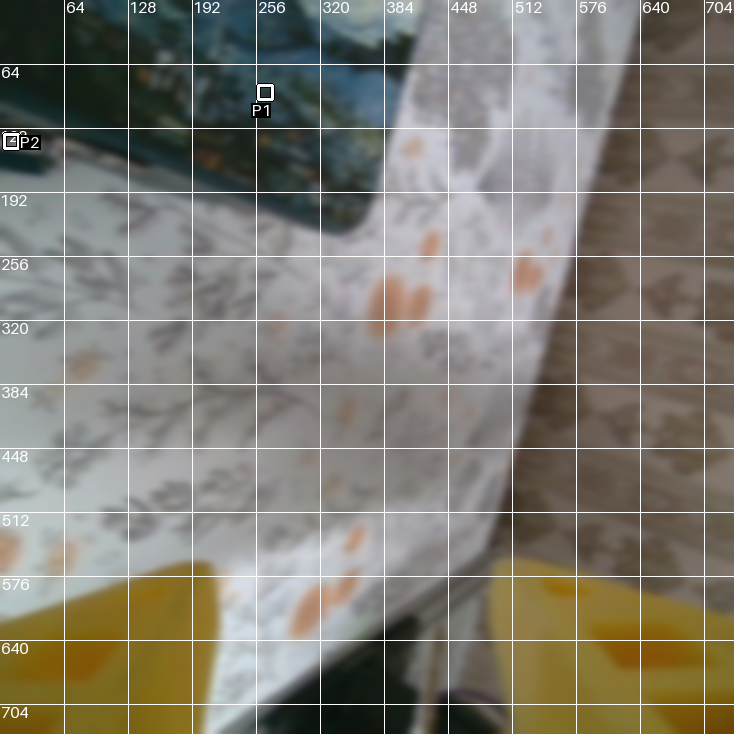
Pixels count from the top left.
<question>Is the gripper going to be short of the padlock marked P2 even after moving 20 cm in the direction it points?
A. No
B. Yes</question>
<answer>A</answer>
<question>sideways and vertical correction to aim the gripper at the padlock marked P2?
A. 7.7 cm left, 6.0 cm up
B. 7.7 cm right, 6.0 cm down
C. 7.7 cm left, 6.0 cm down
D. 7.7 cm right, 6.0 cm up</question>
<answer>A</answer>
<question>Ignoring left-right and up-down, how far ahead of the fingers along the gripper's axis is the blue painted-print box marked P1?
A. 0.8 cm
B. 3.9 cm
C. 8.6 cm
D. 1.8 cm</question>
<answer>C</answer>
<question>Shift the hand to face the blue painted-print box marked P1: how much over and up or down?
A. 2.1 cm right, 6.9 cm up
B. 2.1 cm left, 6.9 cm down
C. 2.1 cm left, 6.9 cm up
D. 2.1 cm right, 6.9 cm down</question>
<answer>C</answer>
